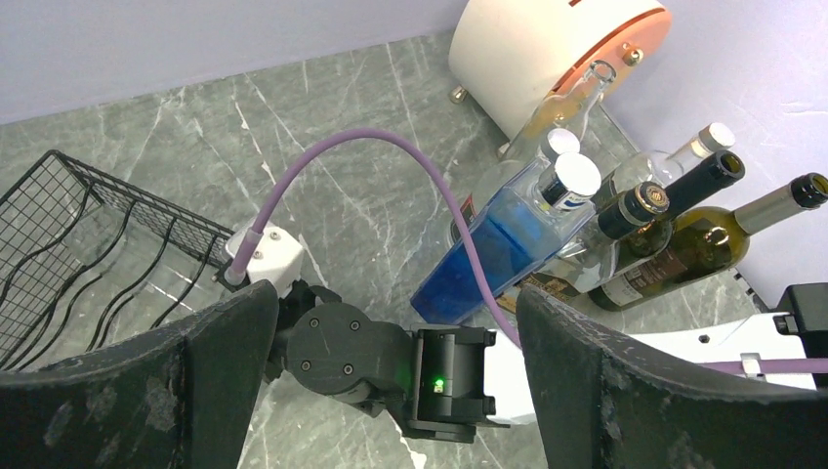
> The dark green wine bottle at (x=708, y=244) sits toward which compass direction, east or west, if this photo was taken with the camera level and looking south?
west
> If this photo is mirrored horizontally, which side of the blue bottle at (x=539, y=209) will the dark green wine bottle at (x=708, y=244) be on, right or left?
left
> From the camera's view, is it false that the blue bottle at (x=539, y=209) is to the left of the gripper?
yes
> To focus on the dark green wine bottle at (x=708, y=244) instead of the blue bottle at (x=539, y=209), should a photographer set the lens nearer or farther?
farther
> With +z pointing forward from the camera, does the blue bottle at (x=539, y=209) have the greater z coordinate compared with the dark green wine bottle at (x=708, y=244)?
no
